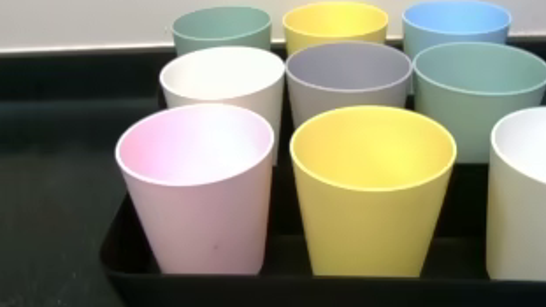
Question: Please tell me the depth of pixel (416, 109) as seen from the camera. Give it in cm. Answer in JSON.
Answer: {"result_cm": 33.0}

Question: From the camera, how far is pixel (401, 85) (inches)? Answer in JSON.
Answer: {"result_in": 12.5}

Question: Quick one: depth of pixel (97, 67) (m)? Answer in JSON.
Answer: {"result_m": 0.484}

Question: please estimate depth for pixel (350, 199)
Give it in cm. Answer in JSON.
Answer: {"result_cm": 23.1}

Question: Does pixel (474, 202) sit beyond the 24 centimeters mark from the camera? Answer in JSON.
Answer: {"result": true}

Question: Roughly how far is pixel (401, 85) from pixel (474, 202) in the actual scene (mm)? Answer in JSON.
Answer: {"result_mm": 77}

